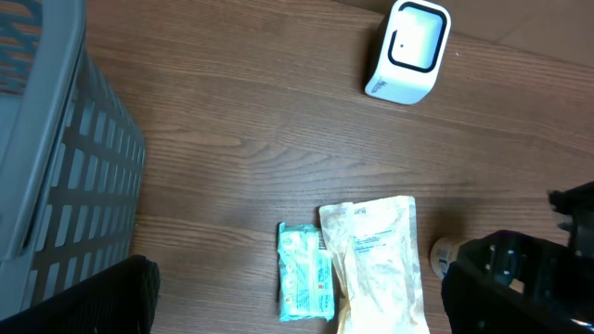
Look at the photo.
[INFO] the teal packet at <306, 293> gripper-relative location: right by 1.1 cm, then down by 24.4 cm, then forward by 20.6 cm
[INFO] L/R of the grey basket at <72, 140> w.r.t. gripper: left
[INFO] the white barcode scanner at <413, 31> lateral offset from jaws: right by 15.9 cm
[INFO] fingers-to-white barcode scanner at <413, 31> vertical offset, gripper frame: up by 6.0 cm
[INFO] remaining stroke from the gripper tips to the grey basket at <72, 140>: 10.1 cm
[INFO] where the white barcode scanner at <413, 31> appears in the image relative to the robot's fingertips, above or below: above
